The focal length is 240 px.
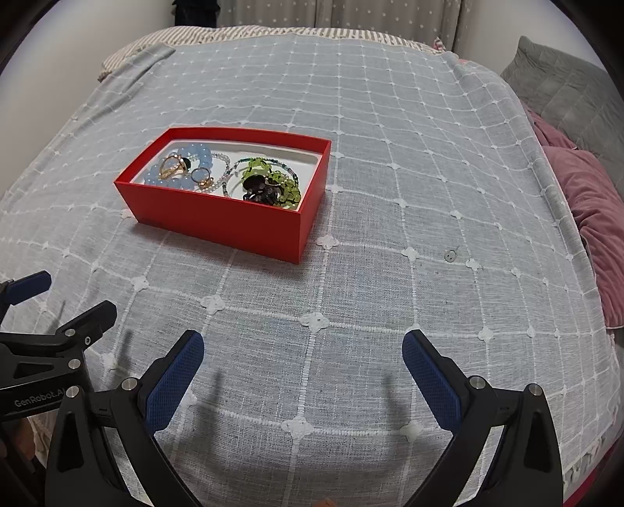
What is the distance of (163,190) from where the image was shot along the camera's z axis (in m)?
0.152

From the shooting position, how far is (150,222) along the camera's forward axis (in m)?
0.196

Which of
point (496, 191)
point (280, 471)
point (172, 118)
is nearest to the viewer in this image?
point (280, 471)

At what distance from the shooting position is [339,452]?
0.112 meters

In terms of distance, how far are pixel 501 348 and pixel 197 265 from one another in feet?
0.889

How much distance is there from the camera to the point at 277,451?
0.111 metres

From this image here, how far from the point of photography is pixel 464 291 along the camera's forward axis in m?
0.180

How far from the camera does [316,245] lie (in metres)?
0.198

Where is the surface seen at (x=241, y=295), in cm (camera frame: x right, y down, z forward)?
(-4.7, 2.2, 17.0)

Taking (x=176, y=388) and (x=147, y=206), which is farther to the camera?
(x=147, y=206)

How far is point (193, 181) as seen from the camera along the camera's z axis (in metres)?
0.178

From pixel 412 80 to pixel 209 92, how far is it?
0.517 m

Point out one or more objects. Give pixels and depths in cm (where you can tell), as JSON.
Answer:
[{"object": "green beads", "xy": [285, 191], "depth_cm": 17.2}, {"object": "bedspread", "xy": [390, 176], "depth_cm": 26.1}, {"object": "blue bracelet", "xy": [195, 152]}, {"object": "pink cushion", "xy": [597, 218]}, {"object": "grey quilted pillow", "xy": [566, 98]}]

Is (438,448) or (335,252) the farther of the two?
(335,252)

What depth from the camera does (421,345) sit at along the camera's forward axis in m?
0.093

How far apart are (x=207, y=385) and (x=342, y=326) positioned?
99 mm

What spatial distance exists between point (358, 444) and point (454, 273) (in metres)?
0.164

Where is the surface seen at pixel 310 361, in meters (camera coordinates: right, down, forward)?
(0.003, 0.062, 0.146)
